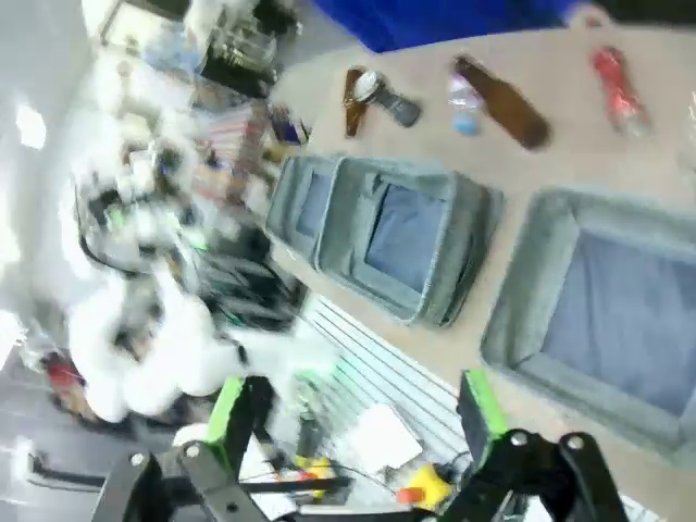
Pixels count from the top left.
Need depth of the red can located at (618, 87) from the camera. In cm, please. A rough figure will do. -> 36 cm.
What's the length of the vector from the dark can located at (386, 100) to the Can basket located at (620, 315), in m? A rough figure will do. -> That's roughly 0.54 m.
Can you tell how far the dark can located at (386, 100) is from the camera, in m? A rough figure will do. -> Looks like 0.68 m.
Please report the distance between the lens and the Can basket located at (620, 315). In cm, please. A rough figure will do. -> 36 cm.
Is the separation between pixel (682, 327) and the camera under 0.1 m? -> No
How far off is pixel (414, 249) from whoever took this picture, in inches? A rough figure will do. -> I'd estimate 26 in.
